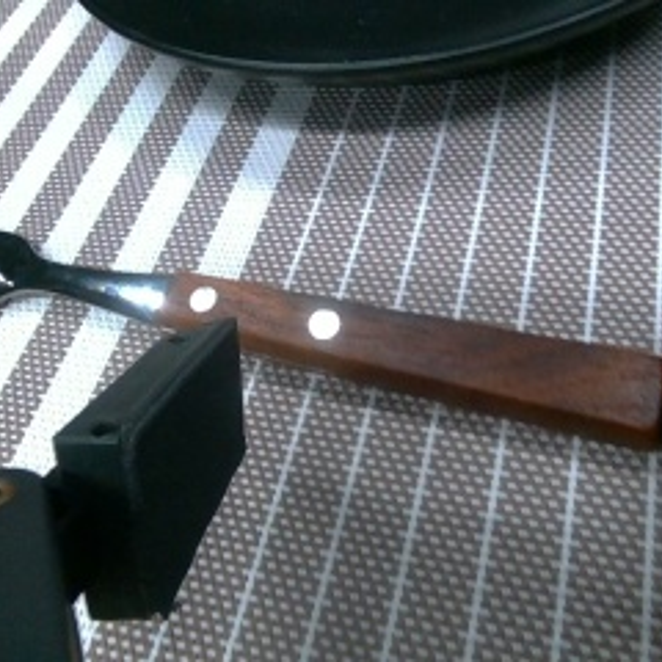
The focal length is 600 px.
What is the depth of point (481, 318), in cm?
12.0
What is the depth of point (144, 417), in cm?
6.7
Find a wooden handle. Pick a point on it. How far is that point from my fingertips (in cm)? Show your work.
Where the fingertips would meet: pixel (446, 365), depth ≈ 11.2 cm
Wooden handle: pixel (564, 384), depth ≈ 10.1 cm
Forward = object depth - fingertip depth = 10.1 - 11.2 = -1.1 cm
Right of the fingertips ≈ 1.9 cm
Down from the fingertips ≈ 0.3 cm
Distance = √(forward² + right² + down²) = √((-1.1)² + 1.9² + 0.3²) = 2.2 cm
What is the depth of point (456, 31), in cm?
14.3
